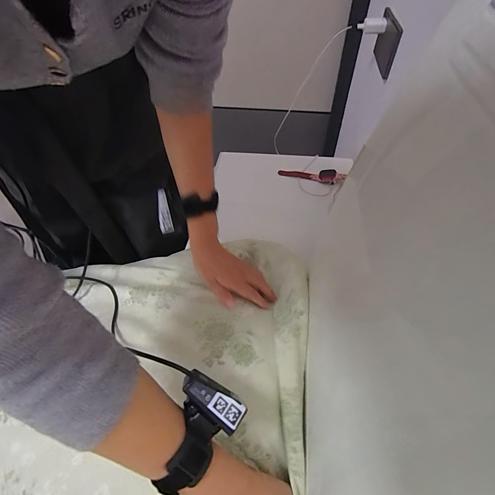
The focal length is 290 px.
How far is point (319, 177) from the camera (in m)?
0.759
